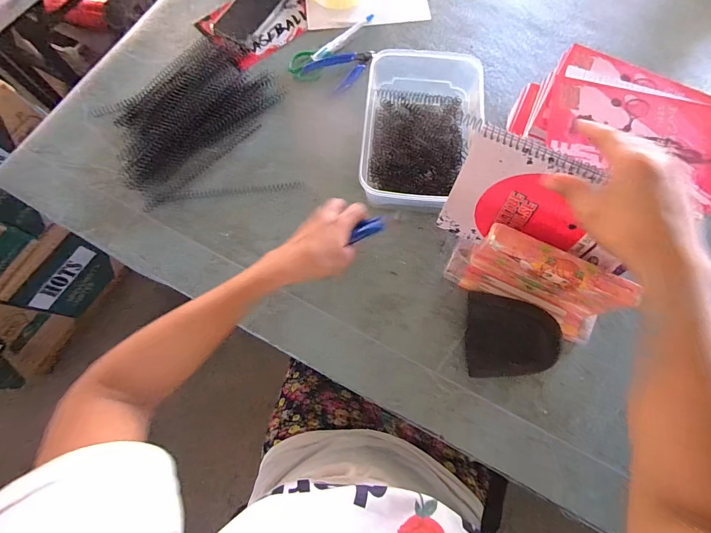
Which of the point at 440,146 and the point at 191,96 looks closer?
the point at 440,146

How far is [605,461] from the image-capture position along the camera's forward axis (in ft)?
1.27

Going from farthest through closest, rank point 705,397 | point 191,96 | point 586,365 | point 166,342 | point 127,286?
point 127,286 > point 191,96 > point 586,365 > point 166,342 > point 705,397

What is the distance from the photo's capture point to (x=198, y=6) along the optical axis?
0.63 metres

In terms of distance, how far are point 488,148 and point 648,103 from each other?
236 mm

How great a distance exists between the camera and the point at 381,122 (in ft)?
1.75

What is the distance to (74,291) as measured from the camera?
1.16m

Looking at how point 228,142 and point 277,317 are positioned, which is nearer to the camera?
point 277,317

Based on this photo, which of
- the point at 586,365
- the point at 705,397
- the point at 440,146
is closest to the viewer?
the point at 705,397

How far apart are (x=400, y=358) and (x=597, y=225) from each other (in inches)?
10.18

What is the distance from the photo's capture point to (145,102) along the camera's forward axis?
0.55 m

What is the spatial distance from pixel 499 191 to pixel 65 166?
0.62m

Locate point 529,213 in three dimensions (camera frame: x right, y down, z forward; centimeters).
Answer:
(18.3, -5.6, 36.9)

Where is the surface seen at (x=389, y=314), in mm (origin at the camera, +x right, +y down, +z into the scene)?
(45, 62, 456)

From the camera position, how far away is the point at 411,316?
0.46m

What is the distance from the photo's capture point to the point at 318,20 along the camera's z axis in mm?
620

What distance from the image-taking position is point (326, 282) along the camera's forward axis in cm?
45.7

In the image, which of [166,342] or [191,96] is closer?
[166,342]

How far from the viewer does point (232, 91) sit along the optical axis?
0.55 m

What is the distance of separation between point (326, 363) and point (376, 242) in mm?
173

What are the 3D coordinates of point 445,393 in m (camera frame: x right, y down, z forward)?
(0.108, 0.152, 0.421)

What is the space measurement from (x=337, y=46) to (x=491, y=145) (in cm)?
39.1

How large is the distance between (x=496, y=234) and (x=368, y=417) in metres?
0.36
